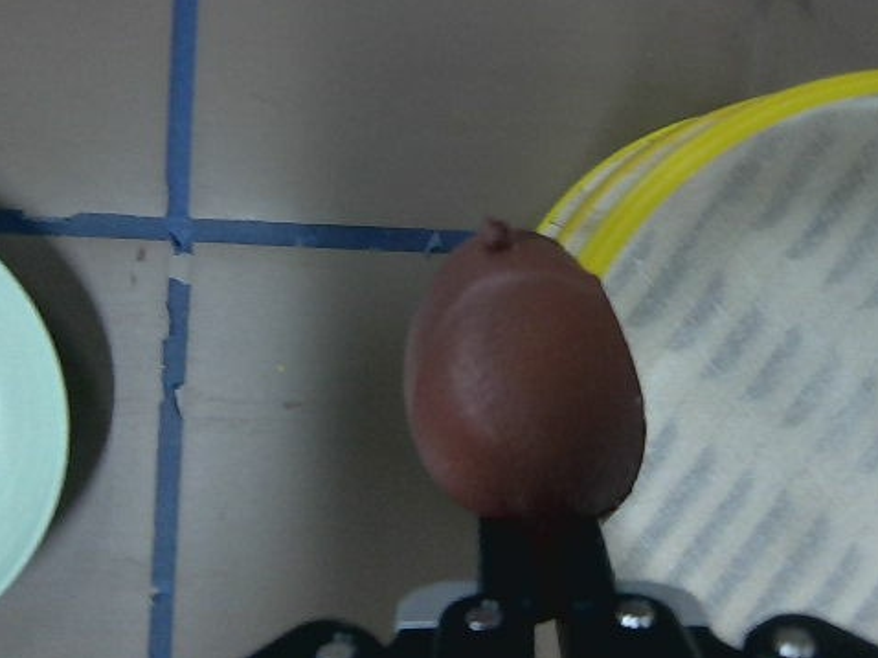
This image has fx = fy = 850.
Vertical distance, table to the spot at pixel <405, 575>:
0 mm
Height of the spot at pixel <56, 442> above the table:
24 mm
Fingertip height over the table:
212 mm
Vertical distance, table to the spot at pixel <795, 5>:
0 mm
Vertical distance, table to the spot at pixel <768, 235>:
91 mm
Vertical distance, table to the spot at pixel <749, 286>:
90 mm
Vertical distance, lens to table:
366 mm
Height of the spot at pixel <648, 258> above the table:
96 mm
